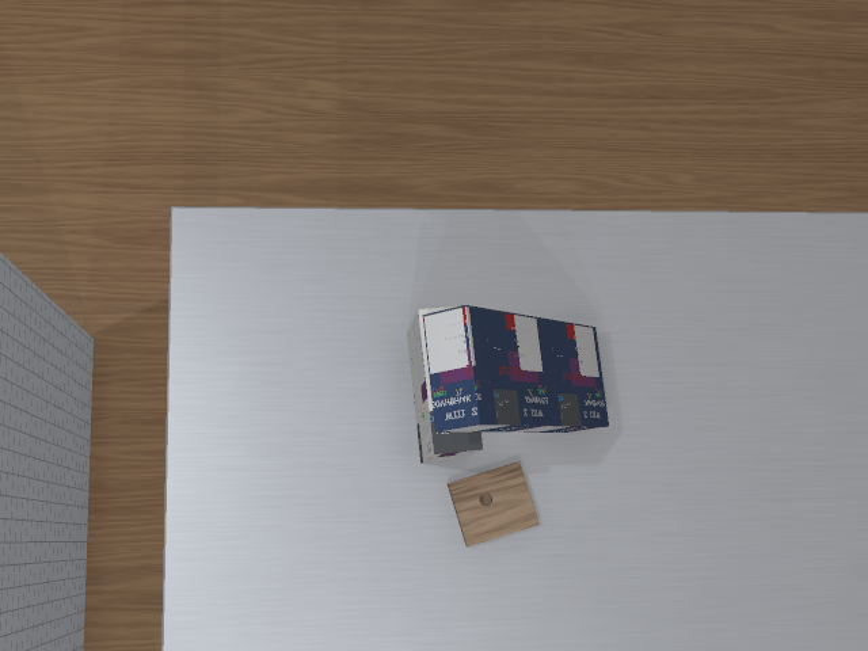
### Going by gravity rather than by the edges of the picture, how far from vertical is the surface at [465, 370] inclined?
50°.

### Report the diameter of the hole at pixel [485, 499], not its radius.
1.2 cm.

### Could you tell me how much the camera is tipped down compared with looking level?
78°.

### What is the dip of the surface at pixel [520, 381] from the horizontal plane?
49°.

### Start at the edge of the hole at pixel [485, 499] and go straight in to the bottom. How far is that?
0.8 cm.

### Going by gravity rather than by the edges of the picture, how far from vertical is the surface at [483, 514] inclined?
90°.

